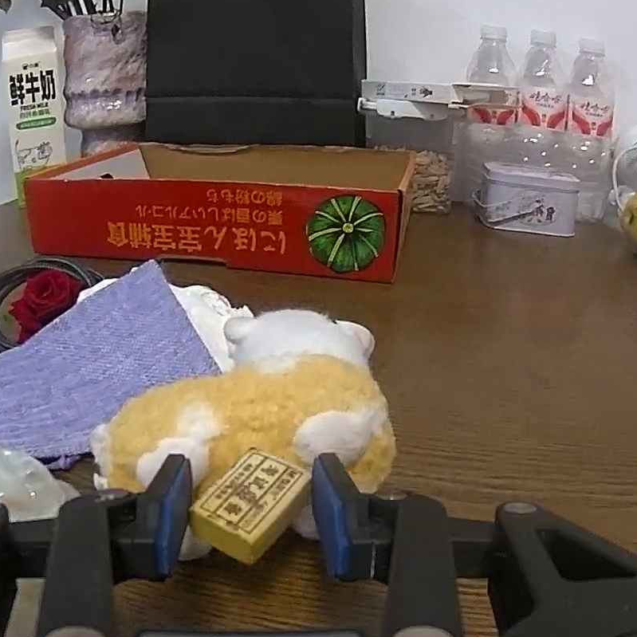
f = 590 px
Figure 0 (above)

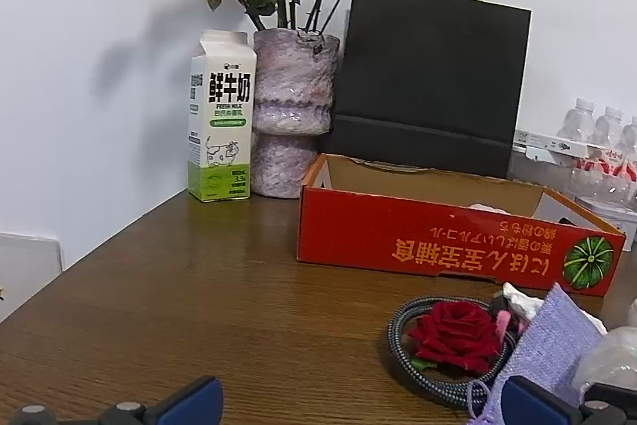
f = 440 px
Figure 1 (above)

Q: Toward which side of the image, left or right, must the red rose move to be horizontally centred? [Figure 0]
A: Right
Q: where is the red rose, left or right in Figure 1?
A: Right
